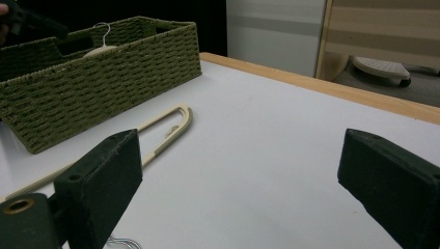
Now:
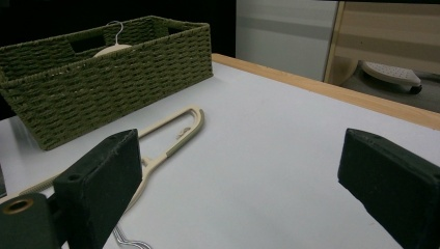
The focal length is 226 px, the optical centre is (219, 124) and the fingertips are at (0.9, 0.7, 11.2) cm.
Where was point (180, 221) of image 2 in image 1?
[168, 218]
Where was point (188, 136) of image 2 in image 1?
[176, 134]
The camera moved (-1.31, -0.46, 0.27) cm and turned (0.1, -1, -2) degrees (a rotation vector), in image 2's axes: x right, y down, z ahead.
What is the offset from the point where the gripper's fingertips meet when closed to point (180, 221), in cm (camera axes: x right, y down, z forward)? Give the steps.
Same point in image 1: (168, 218)
Lens distortion: small
With the camera's turn undone = (168, 218) rotated by (-0.1, 1, 2) degrees = (169, 216)
Parallax in x = 169 - 180 = -11 px
Pixels from centre = 169 - 219 = -50 px
Depth = (focal length · move right - pixels from centre · move ahead) / parallax = (226 · (-1.31) - (-50) · 0.27) / (-11) = (-296.06 - (-13.5)) / (-11) = -282.56 / (-11) = 25.7 cm
Right of the camera = (x - centre x) · depth / focal length = (180 - 219) · 25.7 / 226 = -4.4 cm
Down from the camera = (y - centre y) · depth / focal length = (221 - 124) · 25.7 / 226 = 11.0 cm
From the fingertips = (right, down, depth) - fingertips = (-4.4, 11.0, 25.7) - (0.9, 0.7, 11.2) = (-5.3, 10.3, 14.5) cm
Would closing now pinch that exact spot? no
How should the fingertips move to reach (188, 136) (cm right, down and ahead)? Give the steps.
Same point in image 1: (176, 134)
Lens distortion: small
With the camera's turn undone = (176, 134) rotated by (-0.1, 1, 2) degrees = (180, 133)
Parallax in x = 180 - 188 = -8 px, too small to triangulate
Depth ≈ 35.8 cm
Right of the camera = (x - centre x) · depth / focal length = (188 - 219) · 35.8 / 226 = -4.9 cm
Down from the camera = (y - centre y) · depth / focal length = (136 - 124) · 35.8 / 226 = 1.9 cm
From the fingertips = (right, down, depth) - fingertips = (-4.9, 1.9, 35.8) - (0.9, 0.7, 11.2) = (-5.8, 1.2, 24.6) cm
Would closing now pinch that exact spot? no
